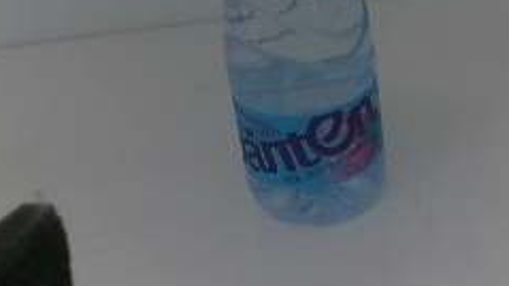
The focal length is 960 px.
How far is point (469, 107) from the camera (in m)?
0.52
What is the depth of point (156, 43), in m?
0.64
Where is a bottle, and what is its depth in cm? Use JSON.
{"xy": [301, 48], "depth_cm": 39.6}
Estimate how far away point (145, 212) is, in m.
0.46
